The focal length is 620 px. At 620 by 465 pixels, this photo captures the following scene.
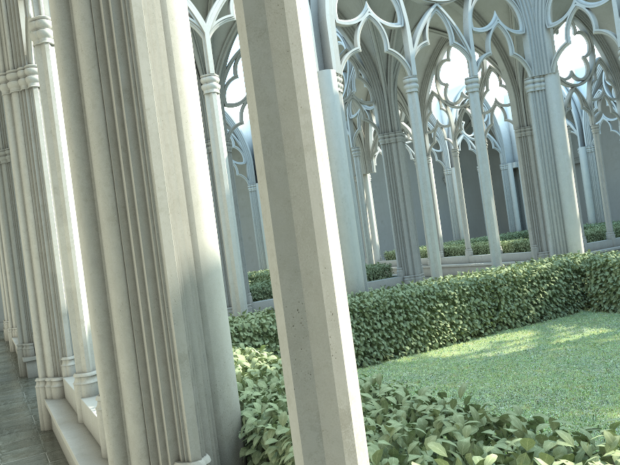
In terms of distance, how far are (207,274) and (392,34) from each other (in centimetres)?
1286

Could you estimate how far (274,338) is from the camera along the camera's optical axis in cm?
725

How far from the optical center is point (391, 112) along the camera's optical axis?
1506 cm

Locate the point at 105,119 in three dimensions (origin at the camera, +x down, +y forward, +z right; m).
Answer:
(-0.52, 2.87, -0.95)

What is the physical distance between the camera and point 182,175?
3.01 metres

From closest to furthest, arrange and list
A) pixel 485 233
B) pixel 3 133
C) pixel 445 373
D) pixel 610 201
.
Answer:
pixel 445 373 < pixel 3 133 < pixel 610 201 < pixel 485 233

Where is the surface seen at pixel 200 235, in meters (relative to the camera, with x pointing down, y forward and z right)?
(0.02, 3.06, -0.54)

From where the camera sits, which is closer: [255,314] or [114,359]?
[114,359]

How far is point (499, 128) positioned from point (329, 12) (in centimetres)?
2123

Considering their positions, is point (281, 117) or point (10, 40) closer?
point (281, 117)

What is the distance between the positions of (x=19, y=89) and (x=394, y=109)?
9.77 meters

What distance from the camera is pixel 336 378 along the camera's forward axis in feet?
4.98

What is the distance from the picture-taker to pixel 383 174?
99.8 ft

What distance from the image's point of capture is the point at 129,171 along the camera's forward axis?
2.84 m

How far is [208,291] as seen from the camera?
306cm

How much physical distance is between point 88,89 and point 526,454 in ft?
7.84

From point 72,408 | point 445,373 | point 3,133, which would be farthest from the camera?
point 3,133

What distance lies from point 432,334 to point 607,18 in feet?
48.6

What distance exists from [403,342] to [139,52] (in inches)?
241

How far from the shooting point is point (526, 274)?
906 centimetres

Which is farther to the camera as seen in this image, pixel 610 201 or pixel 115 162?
pixel 610 201

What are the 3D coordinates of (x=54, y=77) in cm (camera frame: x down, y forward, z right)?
(-142, 565, -234)

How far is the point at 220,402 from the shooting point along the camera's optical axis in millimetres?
3046
